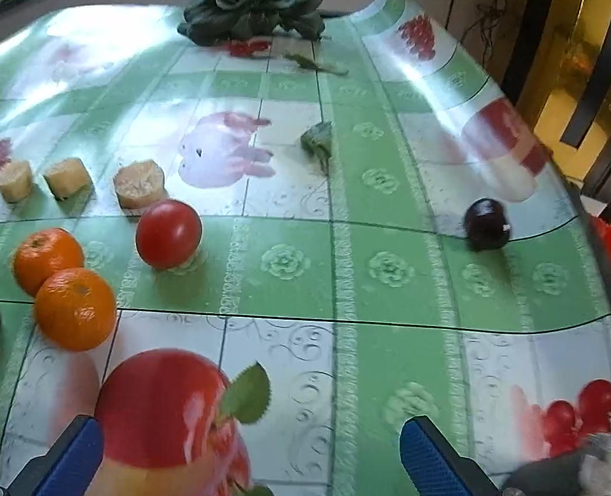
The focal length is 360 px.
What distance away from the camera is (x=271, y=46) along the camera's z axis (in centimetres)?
36.5

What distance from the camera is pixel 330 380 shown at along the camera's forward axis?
5.34 inches

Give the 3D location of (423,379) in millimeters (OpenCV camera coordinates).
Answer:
(52, 53, 140)

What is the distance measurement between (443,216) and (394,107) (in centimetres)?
13.0

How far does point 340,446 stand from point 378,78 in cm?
32.4

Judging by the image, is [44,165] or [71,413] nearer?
[71,413]

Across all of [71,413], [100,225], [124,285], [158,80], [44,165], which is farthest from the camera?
[158,80]

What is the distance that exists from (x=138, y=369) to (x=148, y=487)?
0.049m

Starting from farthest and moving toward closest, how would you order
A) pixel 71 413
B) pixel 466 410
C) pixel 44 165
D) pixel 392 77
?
pixel 392 77
pixel 44 165
pixel 466 410
pixel 71 413

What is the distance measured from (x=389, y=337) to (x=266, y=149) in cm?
14.1

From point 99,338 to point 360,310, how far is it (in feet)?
0.369

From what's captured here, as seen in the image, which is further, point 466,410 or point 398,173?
point 398,173

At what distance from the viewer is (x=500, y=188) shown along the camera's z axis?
0.217 m

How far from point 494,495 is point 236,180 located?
193 mm

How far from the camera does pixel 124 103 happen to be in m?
0.267

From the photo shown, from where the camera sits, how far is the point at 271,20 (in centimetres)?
36.2

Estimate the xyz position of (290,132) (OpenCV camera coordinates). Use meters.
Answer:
(-0.008, -0.082, 0.243)

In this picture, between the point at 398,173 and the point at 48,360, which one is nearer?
the point at 48,360

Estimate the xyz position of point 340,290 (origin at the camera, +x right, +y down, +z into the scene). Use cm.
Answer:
(1.6, 1.9, 16.4)

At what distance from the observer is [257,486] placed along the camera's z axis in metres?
0.106

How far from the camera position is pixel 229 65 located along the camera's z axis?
0.320 metres

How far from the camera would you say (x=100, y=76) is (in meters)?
0.312

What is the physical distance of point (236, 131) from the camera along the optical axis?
239 millimetres
